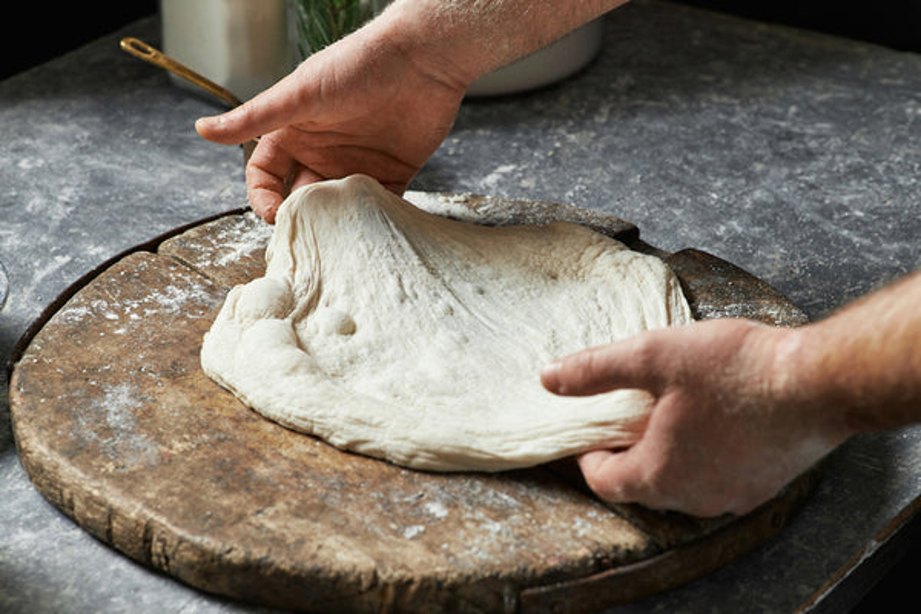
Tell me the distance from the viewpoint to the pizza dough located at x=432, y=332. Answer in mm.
About 880 millimeters
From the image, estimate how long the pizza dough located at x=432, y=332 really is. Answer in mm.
About 253 millimeters
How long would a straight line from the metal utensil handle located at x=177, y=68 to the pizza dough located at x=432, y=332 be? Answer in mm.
About 280 millimeters
